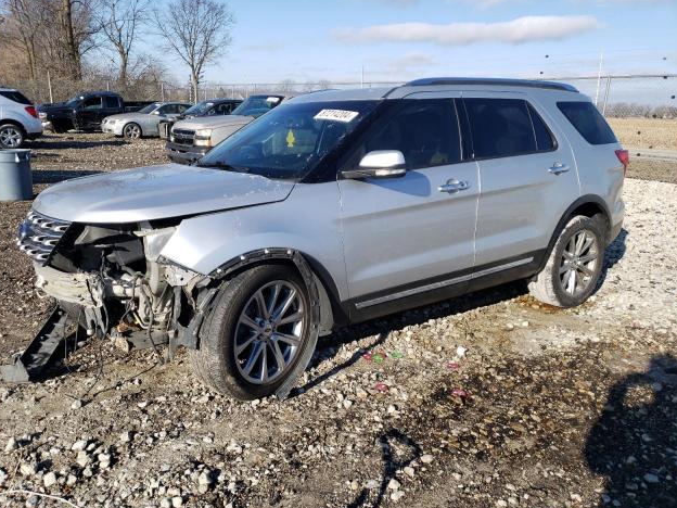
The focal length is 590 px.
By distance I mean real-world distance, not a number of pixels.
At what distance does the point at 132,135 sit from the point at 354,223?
2154 centimetres

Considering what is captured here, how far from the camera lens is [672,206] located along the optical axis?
9.89 meters

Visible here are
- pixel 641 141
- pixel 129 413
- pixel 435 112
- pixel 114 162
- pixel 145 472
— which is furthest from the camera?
pixel 641 141

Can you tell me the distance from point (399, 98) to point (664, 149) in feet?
55.0

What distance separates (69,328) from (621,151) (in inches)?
199

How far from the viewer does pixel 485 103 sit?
463 centimetres

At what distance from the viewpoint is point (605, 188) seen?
5.39 m

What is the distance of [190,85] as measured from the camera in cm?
4143

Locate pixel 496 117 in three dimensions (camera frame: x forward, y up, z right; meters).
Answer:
(4.68, 1.08, 1.25)

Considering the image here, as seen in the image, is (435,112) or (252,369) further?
(435,112)

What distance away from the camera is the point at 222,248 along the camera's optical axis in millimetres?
3232

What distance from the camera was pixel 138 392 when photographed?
12.1 feet

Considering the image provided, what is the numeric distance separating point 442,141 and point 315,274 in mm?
1444

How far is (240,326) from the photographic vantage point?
135 inches

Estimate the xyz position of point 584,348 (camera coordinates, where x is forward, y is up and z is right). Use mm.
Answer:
(4573, -733, 1897)

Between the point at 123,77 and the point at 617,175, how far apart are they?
1667 inches

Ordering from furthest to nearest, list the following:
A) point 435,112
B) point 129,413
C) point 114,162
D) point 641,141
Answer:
point 641,141, point 114,162, point 435,112, point 129,413

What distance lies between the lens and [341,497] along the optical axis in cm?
281

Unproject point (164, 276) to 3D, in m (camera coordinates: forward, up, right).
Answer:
(3.31, -0.12, -0.97)

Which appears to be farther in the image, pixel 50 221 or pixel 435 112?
pixel 435 112

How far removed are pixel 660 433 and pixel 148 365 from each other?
3236mm

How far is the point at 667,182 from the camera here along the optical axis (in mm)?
11915

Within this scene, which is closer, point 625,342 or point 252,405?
point 252,405
